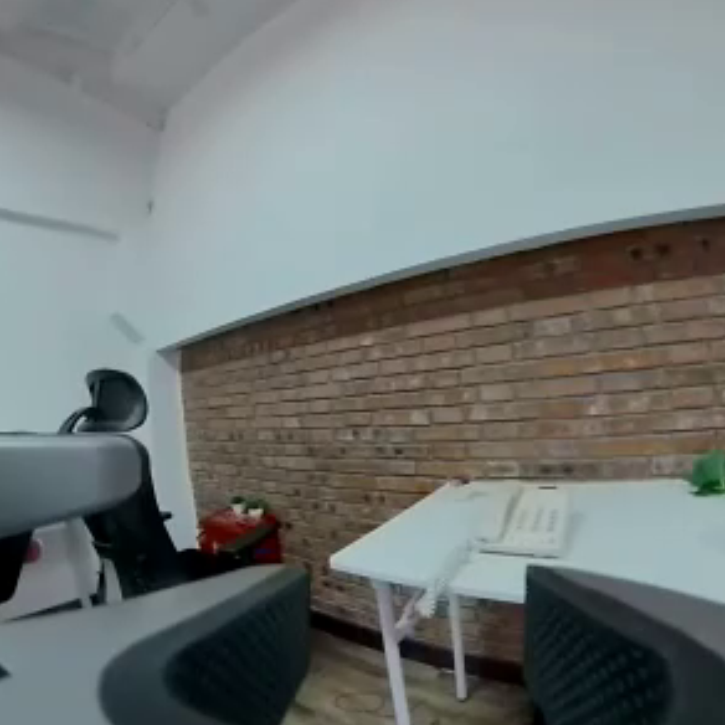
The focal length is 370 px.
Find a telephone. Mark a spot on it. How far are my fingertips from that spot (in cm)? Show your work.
Where the fingertips would meet: at (389, 560), depth ≈ 10.7 cm
Telephone: at (522, 520), depth ≈ 65.9 cm
Ahead = object depth - fingertip depth = 65.9 - 10.7 = 55.2 cm
Right of the fingertips ≈ 21.1 cm
Down from the fingertips ≈ 19.9 cm
Distance = sqrt(ahead^2 + right^2 + down^2) = sqrt(55.2^2 + 21.1^2 + 19.9^2) = 62.4 cm
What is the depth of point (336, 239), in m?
1.215
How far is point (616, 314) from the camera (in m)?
0.930
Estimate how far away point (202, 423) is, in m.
1.874
